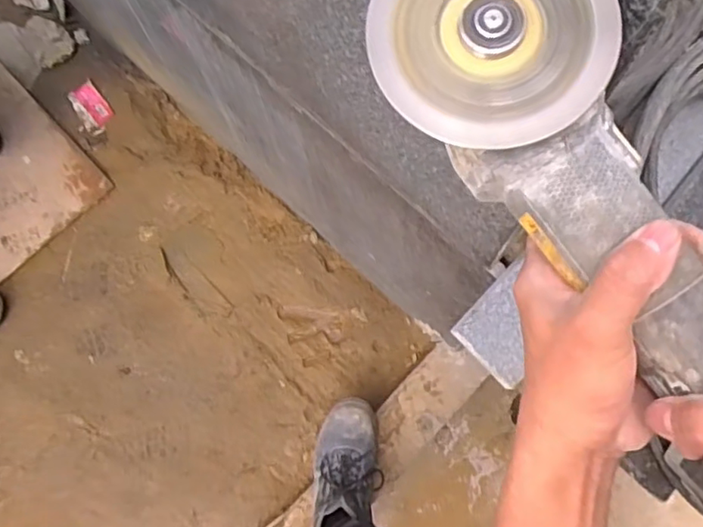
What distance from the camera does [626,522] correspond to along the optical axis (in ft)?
3.769

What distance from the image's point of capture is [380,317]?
4.193 feet

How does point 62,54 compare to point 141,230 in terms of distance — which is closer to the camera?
point 141,230

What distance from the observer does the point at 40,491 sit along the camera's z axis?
3.968ft

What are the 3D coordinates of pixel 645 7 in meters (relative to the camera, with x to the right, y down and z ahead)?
(0.130, -0.113, 0.263)

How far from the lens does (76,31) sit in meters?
1.531

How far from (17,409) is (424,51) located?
1.308m

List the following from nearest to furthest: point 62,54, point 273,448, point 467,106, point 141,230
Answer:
point 467,106 → point 273,448 → point 141,230 → point 62,54

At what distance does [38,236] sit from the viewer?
1.369 metres

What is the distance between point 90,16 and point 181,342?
0.851 meters

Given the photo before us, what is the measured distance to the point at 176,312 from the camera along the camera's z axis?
1308mm

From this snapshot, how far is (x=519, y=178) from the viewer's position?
276 millimetres

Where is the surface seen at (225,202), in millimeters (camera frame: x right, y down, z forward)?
(-289, -140, 1376)

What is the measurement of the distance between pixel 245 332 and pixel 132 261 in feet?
1.015

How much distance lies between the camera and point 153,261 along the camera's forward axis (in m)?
1.338

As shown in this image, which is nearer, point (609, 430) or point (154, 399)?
point (609, 430)

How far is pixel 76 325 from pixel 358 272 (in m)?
0.628

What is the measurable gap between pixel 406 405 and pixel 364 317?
21.6cm

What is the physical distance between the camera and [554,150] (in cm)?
26.6

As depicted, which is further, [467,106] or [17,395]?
[17,395]

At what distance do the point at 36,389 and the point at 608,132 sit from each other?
131.5 centimetres

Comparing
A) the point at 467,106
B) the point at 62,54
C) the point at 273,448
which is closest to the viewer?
the point at 467,106

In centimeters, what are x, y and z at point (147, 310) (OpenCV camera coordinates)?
(-44.9, 10.4, 132.7)
